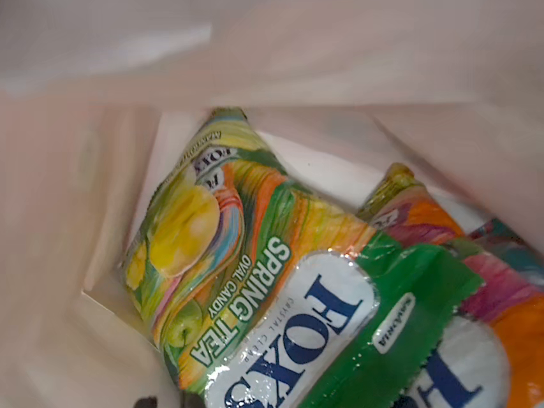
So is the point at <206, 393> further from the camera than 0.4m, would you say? Nope
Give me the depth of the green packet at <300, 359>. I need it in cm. About 17.2cm from the camera.
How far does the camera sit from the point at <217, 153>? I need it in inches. It's roughly 8.6in from the lens.
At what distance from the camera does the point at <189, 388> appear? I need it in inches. Maybe 7.6in.
